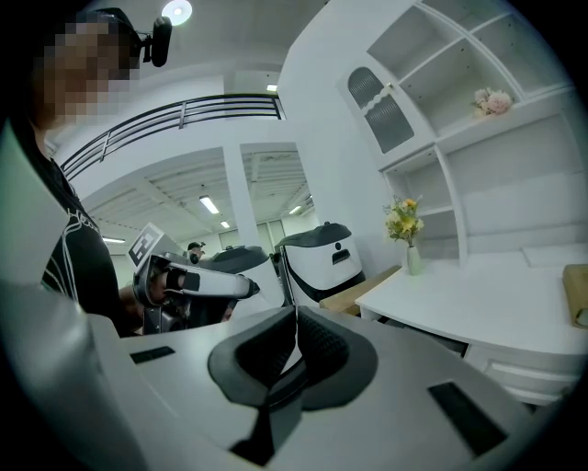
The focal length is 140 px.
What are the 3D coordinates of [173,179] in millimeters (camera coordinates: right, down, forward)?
(-2317, -1070, 2020)

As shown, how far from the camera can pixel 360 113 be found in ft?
1.964

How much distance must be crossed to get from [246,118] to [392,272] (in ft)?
9.461

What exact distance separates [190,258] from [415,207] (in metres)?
0.767

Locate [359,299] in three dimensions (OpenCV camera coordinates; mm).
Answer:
(261, 256, 504)

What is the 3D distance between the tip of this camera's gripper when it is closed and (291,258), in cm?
98.1

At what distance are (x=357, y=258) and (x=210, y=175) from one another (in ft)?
9.582

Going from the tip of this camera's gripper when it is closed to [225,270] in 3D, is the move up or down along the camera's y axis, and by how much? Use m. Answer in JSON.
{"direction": "down", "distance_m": 0.128}

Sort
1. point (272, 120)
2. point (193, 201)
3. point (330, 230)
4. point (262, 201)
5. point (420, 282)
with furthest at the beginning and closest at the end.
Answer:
point (262, 201), point (193, 201), point (272, 120), point (330, 230), point (420, 282)

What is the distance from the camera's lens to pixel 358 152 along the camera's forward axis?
102.8 centimetres

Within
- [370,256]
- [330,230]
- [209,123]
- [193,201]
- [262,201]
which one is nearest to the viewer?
[330,230]

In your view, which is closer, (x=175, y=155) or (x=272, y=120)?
(x=175, y=155)

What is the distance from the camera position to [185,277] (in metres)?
0.137

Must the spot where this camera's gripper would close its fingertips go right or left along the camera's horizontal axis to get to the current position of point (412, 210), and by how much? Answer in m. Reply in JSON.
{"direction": "right", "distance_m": 0.489}

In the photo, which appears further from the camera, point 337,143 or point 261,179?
point 261,179

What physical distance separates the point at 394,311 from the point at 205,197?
332.3cm

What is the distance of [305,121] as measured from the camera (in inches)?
63.56

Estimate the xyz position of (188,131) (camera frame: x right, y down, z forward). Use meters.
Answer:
(-1.447, -1.430, 1.333)

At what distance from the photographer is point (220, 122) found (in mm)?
1485

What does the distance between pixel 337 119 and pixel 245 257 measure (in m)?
1.515

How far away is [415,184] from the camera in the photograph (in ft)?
2.144

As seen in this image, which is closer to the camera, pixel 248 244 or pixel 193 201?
pixel 248 244

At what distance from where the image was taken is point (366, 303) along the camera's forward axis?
1.523 ft

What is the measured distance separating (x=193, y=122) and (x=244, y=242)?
220.3 centimetres

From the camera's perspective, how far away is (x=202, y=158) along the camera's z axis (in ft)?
5.184

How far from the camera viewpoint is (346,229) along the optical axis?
108.9cm

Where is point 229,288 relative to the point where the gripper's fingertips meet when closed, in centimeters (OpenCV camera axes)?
(-7.0, 0.8, 4.1)
